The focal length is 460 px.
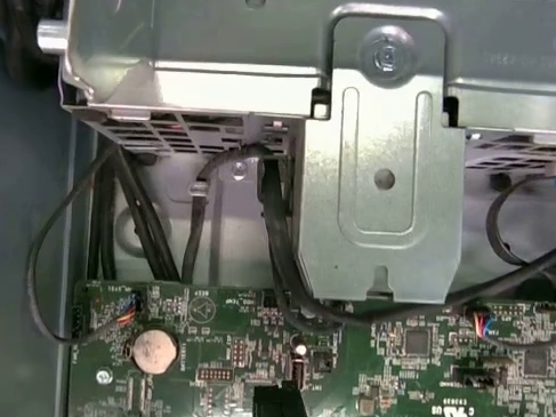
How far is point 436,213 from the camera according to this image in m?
0.14

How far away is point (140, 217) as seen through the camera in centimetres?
21.7

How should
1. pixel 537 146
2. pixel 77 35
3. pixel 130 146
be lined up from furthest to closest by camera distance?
1. pixel 130 146
2. pixel 537 146
3. pixel 77 35

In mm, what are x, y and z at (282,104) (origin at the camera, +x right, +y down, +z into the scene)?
(1, -31, 136)

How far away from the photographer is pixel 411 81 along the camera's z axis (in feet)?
0.45

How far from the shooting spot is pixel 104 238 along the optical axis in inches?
8.69

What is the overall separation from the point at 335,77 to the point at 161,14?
0.05 meters

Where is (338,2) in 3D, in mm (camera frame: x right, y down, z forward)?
(18, -61, 136)

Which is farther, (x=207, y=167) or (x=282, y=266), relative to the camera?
(x=207, y=167)

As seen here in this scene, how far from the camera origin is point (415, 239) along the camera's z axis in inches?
5.32

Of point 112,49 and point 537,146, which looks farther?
point 537,146

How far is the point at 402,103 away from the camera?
136 millimetres

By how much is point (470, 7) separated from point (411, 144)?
0.148 ft

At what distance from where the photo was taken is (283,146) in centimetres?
15.6

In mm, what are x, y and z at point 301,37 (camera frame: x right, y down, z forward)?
(7, -51, 135)

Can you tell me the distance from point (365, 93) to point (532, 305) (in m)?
0.15

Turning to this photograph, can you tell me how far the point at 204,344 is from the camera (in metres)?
0.21

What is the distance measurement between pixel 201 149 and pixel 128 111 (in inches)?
2.74

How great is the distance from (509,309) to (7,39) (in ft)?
0.77

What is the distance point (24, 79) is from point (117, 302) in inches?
4.18

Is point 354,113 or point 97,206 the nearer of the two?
point 354,113

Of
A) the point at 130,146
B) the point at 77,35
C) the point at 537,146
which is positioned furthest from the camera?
the point at 130,146

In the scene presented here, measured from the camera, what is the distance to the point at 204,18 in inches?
5.22
